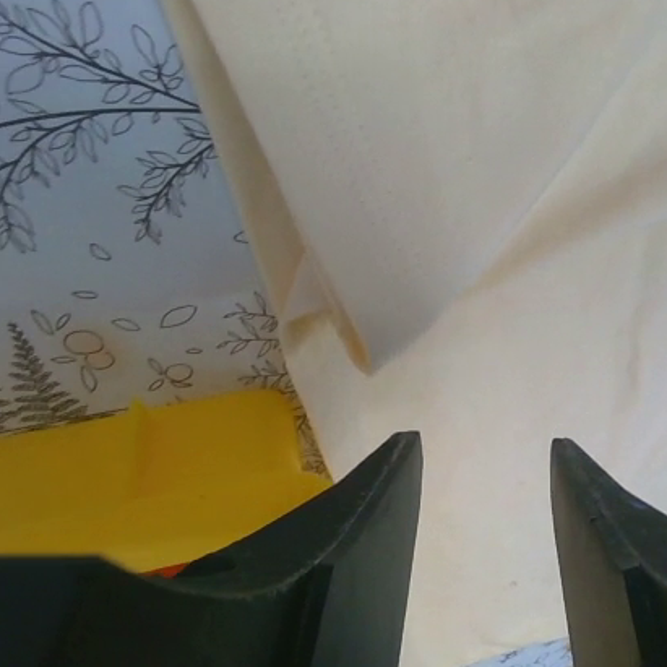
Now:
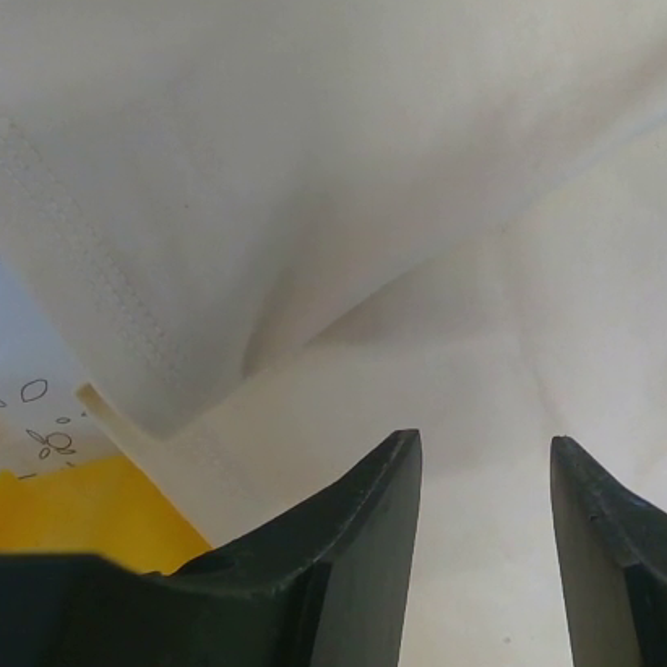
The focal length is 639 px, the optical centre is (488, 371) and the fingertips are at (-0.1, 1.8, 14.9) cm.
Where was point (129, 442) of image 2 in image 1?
[310, 370]
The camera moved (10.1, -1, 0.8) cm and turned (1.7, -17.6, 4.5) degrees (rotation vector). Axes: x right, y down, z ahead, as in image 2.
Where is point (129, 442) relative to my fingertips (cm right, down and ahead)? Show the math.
In image 1: (310, 370)
Lens distortion: small
With the camera's turn undone = (310, 370) rotated by (-1.7, 17.6, -4.5) degrees = (512, 395)
Parallax in x = 512 − 129 = 383 px
Pixels from centre = 512 − 488 = 24 px
Depth = (focal length × move right − pixels from centre × move ahead) ÷ parallax = (639 × 10.1 − 24 × 0.8) ÷ 383 = (6453.9 − 19.2) ÷ 383 = 6434.7 ÷ 383 = 16.8 cm
Right of the camera ≈ -9.6 cm
Down from the camera ≈ 1.9 cm
Offset = (right, down, depth) − fingertips = (-9.6, 1.9, 16.8) − (-0.1, 1.8, 14.9) = (-9.5, 0.1, 1.9) cm
If I closed now, would that point be between the fingertips? no
